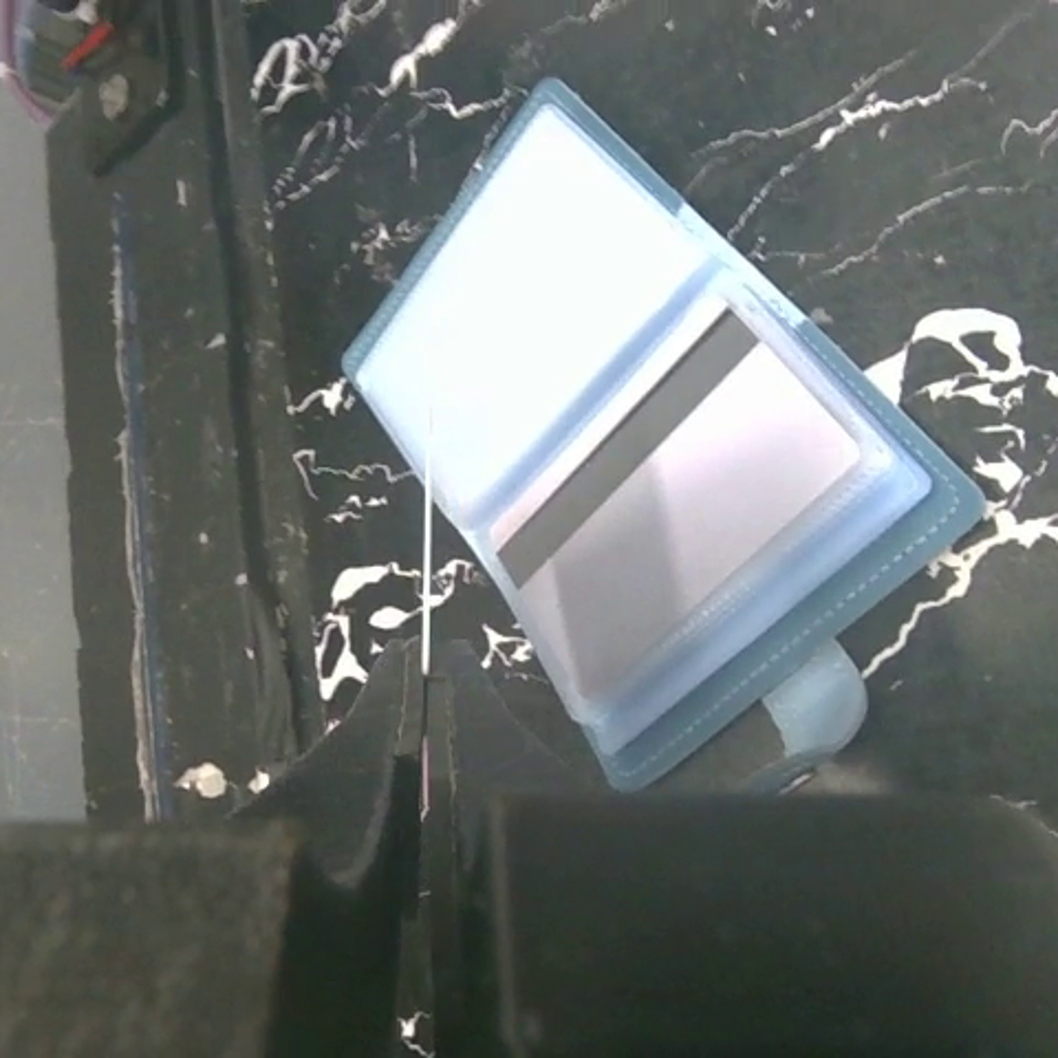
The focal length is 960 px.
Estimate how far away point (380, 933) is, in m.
0.06
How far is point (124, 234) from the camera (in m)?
0.42
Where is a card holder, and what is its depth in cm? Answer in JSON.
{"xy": [697, 494], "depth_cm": 21.6}
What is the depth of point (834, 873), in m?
0.03
